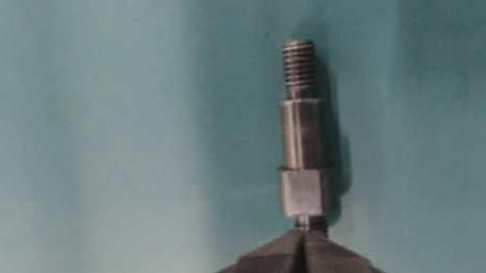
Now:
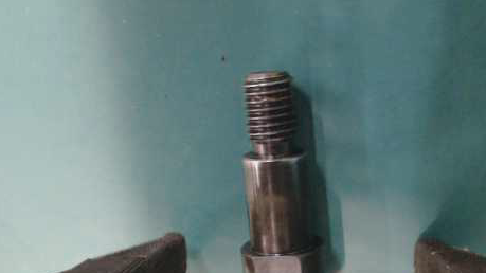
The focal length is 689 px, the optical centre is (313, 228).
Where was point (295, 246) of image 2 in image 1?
[316, 164]
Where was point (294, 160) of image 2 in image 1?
[316, 101]
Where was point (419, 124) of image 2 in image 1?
[404, 78]
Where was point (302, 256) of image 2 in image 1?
[320, 171]
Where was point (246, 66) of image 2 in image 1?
[282, 38]
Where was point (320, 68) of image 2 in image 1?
[334, 38]
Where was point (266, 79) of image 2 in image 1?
[297, 44]
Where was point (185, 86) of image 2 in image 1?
[239, 53]
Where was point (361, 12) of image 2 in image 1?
out of view
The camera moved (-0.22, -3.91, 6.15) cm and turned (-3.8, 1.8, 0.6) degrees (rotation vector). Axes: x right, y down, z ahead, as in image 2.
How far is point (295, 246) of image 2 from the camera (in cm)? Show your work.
Same point in image 1: (316, 164)
Lens distortion: small
With the camera's turn undone = (316, 164) rotated by (3.8, -1.8, -0.6) degrees = (293, 118)
Parallax in y = 118 - 246 = -128 px
Pixels from centre = 118 - 228 = -110 px
Depth = (focal length * move down - pixels from centre * move ahead) / parallax = (689 * (-3.91) - (-110) * 6.15) / (-128) = (-2693.99 - (-676.5)) / (-128) = -2017.49 / (-128) = 15.8 cm
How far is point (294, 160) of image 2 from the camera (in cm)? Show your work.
Same point in image 1: (316, 101)
Lens distortion: small
With the camera's turn undone = (316, 101) rotated by (3.8, -1.8, -0.6) degrees = (293, 53)
Parallax in y = 53 - 160 = -107 px
Pixels from centre = 53 - 228 = -175 px
Depth = (focal length * move down - pixels from centre * move ahead) / parallax = (689 * (-3.91) - (-175) * 6.15) / (-107) = (-2693.99 - (-1076.25)) / (-107) = -1617.74 / (-107) = 15.1 cm
